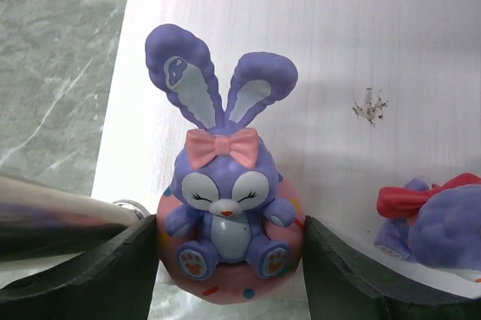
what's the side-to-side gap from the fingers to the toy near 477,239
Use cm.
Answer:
7.5 centimeters right, roughly.
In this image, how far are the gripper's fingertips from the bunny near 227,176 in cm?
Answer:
I estimate 4.5 centimeters.
